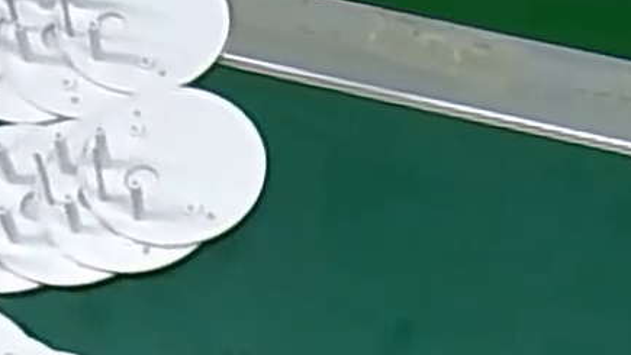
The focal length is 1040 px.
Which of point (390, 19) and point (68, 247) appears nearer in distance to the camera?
point (68, 247)

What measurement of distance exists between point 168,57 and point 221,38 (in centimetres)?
2.1

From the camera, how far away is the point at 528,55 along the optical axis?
396 mm

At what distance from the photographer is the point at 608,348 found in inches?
14.49

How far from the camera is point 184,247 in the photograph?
363 mm

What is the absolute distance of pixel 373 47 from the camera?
0.400 metres

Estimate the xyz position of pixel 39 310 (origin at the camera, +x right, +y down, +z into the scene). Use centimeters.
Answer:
(-8.9, 4.3, 35.5)

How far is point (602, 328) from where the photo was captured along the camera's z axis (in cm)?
37.0

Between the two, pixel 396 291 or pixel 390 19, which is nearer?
pixel 396 291

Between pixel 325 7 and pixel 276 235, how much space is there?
10.0cm

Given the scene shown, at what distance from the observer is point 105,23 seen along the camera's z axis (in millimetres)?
395

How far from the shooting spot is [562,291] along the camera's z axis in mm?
373

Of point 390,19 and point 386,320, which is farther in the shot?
point 390,19

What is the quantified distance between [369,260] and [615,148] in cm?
10.0

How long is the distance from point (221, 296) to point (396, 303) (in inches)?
2.38

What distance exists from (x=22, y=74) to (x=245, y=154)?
88 millimetres

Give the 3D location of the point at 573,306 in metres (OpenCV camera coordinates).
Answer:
(0.093, 0.047, 0.372)

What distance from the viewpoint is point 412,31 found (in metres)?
0.403

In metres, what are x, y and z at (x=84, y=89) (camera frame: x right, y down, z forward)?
(-0.083, -0.032, 0.387)

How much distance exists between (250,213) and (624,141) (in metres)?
0.139

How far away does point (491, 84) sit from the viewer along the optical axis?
0.390m
